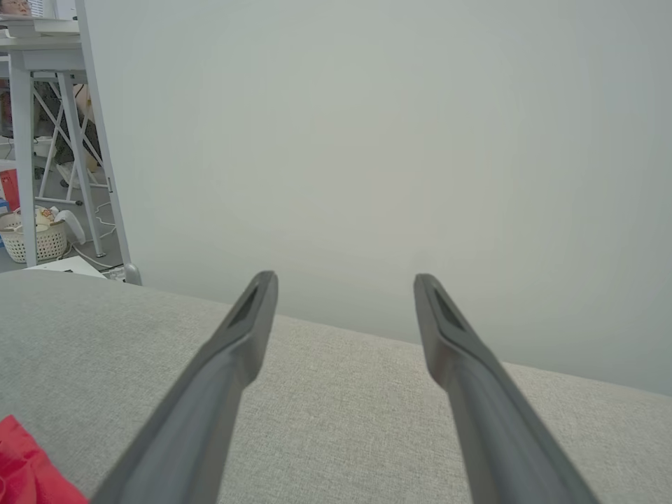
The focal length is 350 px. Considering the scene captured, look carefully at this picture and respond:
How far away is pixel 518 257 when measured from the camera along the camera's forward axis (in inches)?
19.32

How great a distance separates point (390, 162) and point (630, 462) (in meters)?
0.412

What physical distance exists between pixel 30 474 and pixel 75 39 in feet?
2.849

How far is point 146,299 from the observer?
46.3 cm

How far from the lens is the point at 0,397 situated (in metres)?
0.283

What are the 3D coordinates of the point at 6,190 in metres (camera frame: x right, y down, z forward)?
(-1.607, -0.303, 1.611)

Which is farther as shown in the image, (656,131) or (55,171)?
(55,171)

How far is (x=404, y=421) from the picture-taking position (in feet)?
0.971

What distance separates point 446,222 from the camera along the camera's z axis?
1.657 feet

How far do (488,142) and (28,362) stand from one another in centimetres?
57.2

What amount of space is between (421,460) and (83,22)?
2.735 feet

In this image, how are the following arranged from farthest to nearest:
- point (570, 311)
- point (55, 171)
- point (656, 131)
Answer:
point (55, 171) > point (570, 311) > point (656, 131)

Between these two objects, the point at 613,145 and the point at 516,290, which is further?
the point at 516,290

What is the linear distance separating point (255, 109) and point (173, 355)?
1.261 feet

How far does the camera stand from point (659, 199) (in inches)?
16.28

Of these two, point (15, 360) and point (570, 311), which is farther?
point (570, 311)

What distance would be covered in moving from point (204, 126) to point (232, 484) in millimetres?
536

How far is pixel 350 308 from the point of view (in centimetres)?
61.7

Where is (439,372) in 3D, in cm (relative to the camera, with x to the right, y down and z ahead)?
(2.5, 3.0, 8.5)

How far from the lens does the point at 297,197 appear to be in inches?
22.57

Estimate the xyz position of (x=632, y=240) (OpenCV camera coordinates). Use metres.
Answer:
(0.381, -0.015, 0.438)

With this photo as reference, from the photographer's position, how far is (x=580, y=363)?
516 millimetres

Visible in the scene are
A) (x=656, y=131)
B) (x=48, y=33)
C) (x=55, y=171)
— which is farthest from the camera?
(x=55, y=171)
